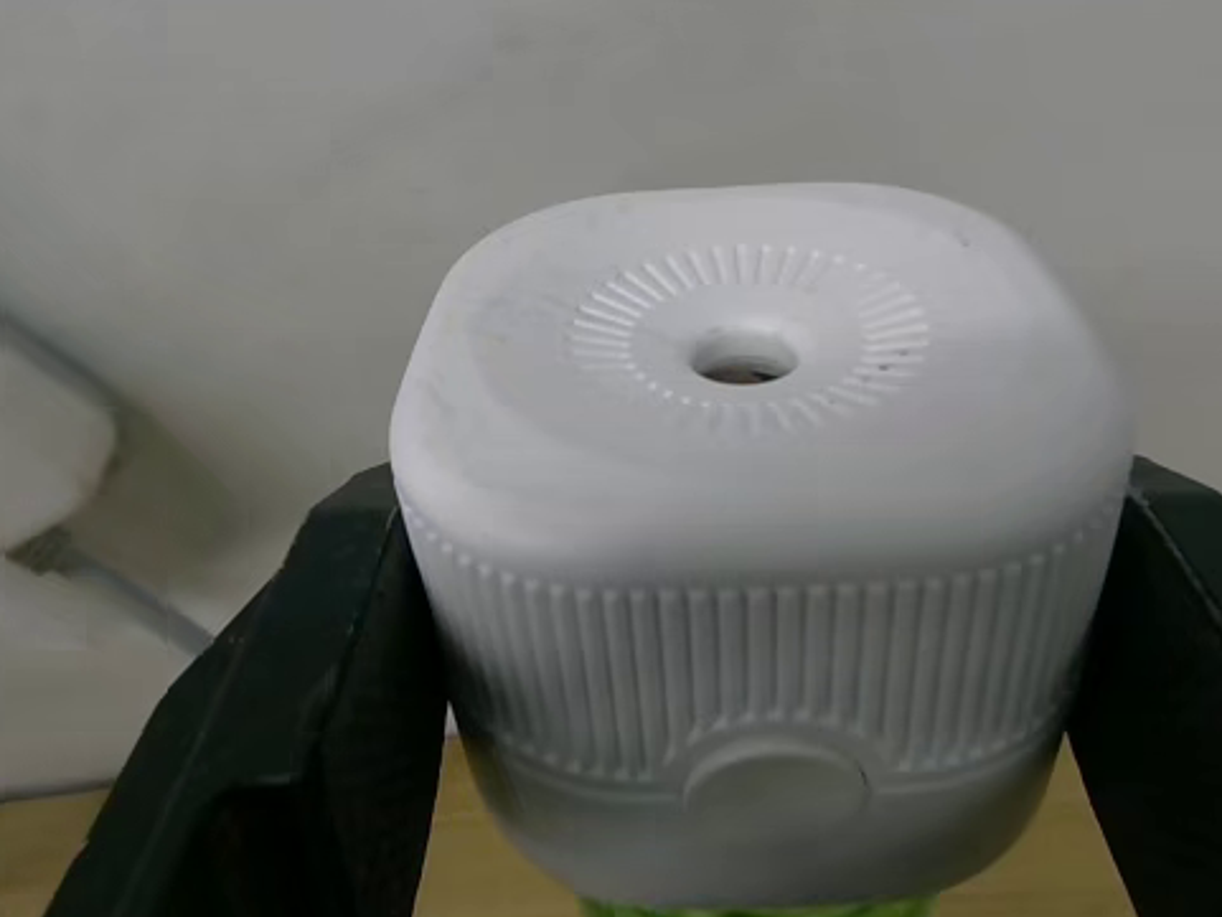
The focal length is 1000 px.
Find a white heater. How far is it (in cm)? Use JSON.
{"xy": [758, 516], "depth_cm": 6.2}
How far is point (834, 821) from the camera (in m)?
0.071
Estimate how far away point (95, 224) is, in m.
0.186
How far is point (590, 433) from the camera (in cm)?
6.9
